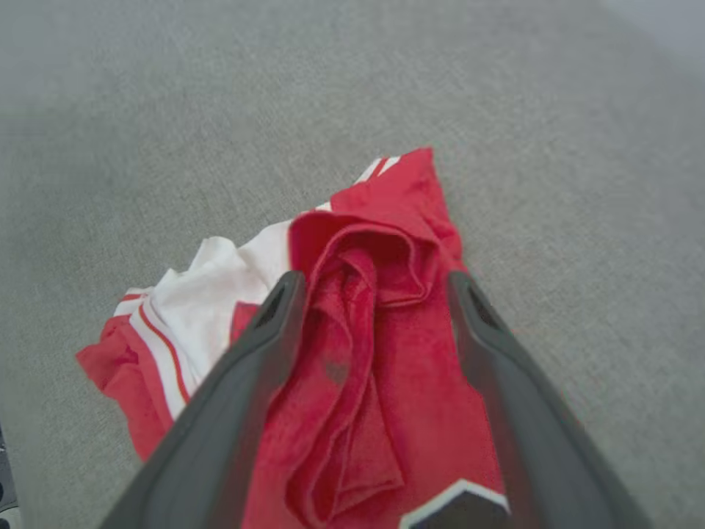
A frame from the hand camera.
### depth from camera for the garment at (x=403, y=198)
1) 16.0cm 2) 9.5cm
1)

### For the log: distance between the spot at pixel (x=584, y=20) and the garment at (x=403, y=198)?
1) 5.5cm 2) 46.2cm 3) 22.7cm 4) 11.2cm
3)

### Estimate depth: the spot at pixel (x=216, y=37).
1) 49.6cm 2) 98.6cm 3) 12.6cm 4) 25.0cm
4)

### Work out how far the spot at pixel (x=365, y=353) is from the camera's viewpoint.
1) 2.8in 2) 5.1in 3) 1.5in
2)

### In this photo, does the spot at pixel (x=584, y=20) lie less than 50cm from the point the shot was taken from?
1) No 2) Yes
2)

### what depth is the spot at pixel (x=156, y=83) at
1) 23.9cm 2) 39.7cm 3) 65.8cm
1)

